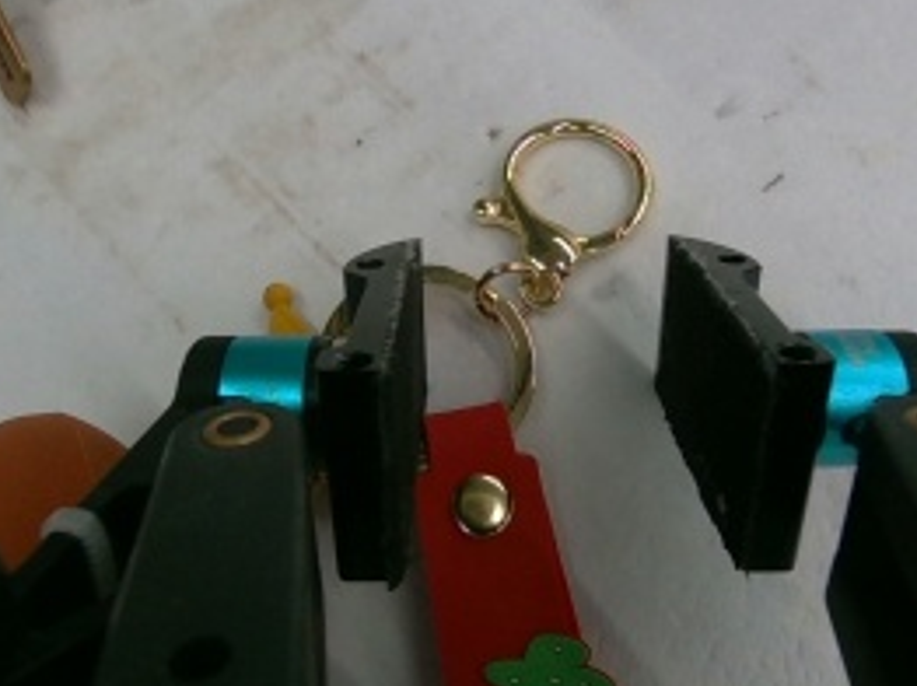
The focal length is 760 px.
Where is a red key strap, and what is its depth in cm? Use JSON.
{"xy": [512, 582], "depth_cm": 9.3}
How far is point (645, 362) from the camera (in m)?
0.109
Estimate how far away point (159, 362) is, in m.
0.110
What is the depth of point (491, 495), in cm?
9.7
